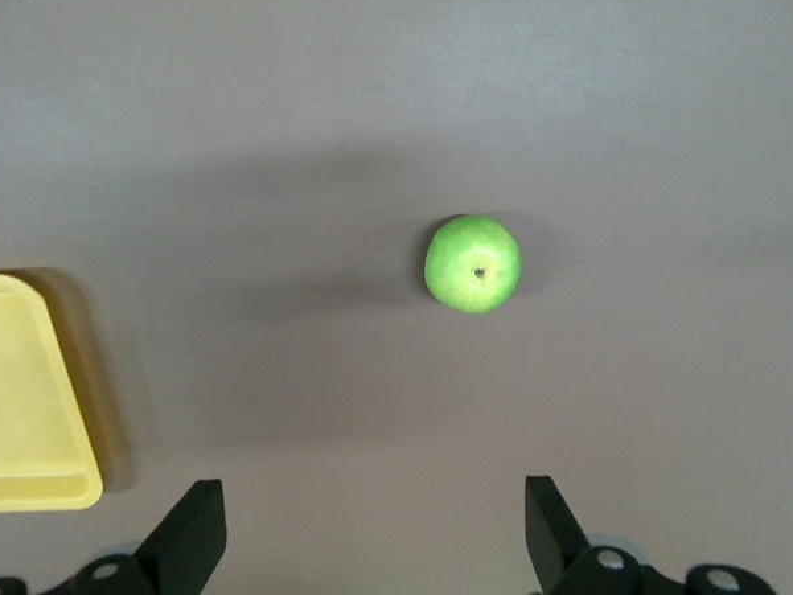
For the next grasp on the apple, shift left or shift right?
Right.

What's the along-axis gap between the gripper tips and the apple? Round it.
About 24 centimeters.

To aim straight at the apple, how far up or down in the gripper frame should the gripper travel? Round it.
Up 6 centimeters.

